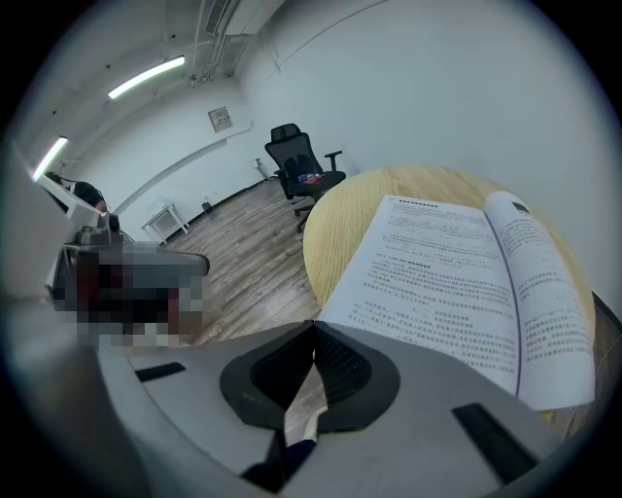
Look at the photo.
> From this vantage point, how far off is the book at (x=448, y=273)?
The distance from the camera to the book at (x=448, y=273) is 4.4 inches.
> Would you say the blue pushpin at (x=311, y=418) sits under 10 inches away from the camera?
I can't tell, because I don't see any blue pushpin.
